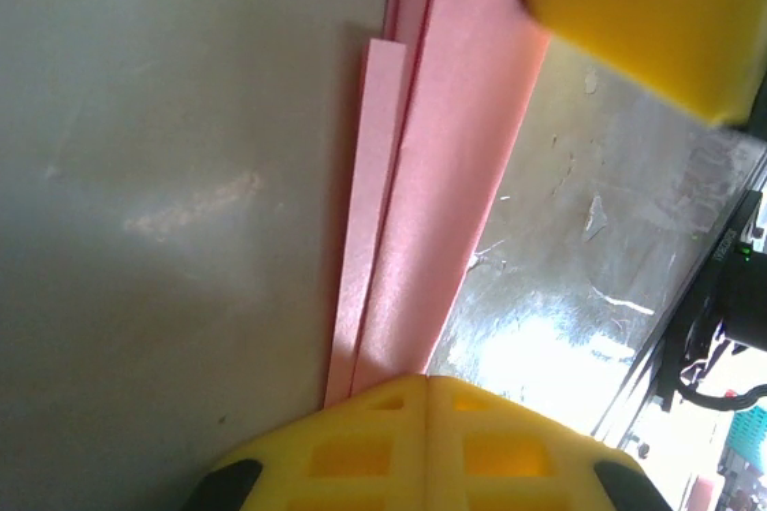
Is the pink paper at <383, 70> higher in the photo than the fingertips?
Yes.
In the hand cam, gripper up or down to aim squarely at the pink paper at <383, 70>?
Seen from the hand camera, aiming at the pink paper at <383, 70> calls for a shift up.
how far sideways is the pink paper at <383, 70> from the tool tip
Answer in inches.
Relative to the jaws, the side-to-side position of the pink paper at <383, 70> is 0.2 inches left.
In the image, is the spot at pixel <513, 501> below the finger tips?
Yes.
